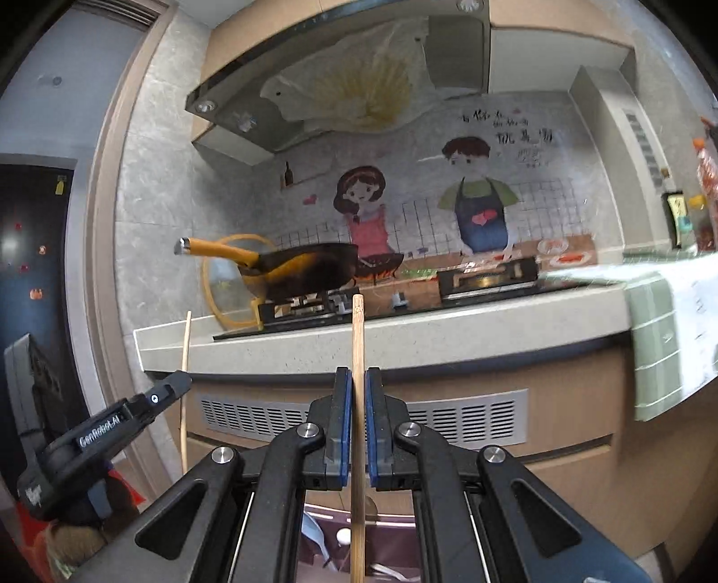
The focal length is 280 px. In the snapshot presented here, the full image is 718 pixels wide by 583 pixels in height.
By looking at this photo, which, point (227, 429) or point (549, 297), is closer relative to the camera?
point (549, 297)

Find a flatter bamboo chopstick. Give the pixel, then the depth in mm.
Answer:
(358, 341), 141 mm

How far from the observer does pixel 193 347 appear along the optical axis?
430 mm

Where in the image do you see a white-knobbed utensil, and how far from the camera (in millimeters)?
(343, 536), 232 millimeters

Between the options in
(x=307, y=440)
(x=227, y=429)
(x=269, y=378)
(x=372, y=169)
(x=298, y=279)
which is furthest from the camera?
(x=372, y=169)

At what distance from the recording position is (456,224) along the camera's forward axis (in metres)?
0.809

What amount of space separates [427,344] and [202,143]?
1006 millimetres

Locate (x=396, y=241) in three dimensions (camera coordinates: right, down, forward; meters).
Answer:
(0.126, -0.206, 0.883)

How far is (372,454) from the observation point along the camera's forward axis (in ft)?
0.251

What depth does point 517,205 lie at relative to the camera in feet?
2.398

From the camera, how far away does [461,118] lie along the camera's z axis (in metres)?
0.747

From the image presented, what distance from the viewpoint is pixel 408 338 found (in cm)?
29.9

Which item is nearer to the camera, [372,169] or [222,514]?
[222,514]

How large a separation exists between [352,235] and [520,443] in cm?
80.8

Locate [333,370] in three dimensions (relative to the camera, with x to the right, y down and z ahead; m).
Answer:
(-0.030, 0.082, 0.335)

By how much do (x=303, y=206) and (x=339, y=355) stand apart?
805 mm

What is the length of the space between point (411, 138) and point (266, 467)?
1.000 m

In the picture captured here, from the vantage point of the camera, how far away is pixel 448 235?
2.696 feet

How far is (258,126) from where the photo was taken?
0.778 meters

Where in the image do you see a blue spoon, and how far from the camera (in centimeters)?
[314, 536], 25.2 centimeters
